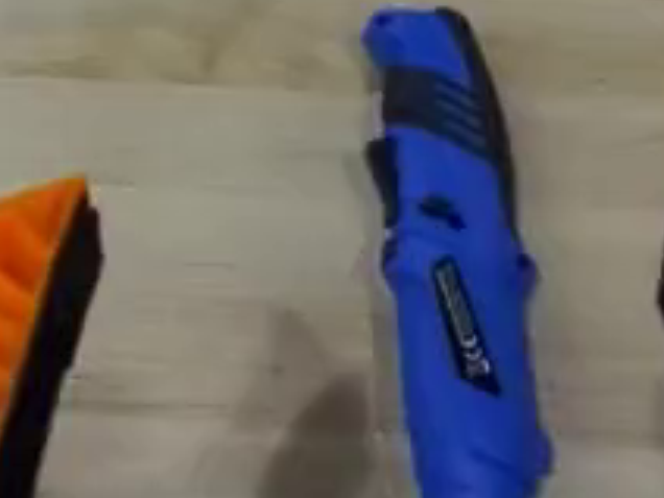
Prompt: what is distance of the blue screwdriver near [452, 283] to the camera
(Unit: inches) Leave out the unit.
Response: 16.2

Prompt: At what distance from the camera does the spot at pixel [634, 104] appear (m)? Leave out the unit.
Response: 0.472

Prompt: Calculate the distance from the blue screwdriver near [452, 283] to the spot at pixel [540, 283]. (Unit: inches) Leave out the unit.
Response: 2.3

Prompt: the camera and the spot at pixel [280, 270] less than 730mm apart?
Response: yes

